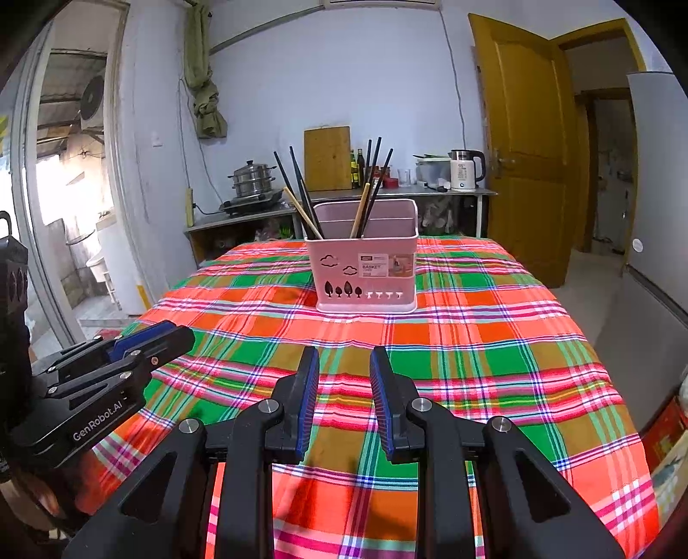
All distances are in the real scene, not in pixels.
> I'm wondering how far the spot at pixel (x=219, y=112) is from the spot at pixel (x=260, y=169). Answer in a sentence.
I get 0.72 m.
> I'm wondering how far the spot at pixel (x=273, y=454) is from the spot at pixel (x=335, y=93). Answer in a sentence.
I get 1.96 m.
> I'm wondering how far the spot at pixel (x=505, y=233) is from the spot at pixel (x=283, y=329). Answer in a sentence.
I get 1.64 m.
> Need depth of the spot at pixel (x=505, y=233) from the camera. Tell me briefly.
About 1.45 m.
